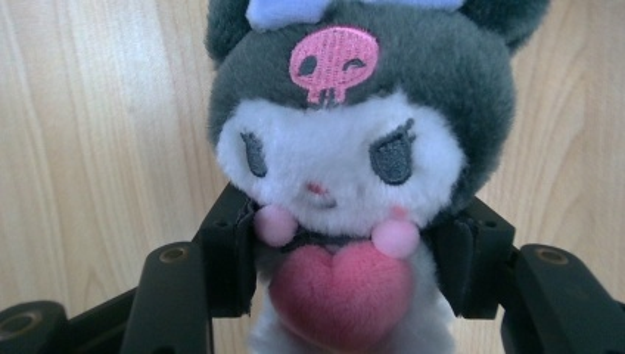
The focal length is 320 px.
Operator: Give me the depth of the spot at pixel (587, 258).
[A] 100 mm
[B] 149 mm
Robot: [B] 149 mm
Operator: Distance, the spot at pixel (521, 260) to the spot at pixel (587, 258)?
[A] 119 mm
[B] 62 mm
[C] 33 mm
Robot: [A] 119 mm
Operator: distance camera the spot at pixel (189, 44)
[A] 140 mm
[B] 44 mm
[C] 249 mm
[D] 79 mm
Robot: [A] 140 mm
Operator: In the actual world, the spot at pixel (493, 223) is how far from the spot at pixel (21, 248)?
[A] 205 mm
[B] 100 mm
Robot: [A] 205 mm
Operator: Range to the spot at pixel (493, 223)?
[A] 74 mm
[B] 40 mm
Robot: [A] 74 mm
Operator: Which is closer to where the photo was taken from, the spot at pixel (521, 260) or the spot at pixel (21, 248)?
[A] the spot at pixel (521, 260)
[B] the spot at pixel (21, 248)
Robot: [A] the spot at pixel (521, 260)
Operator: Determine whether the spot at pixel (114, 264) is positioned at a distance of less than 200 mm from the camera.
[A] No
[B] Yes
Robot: [B] Yes
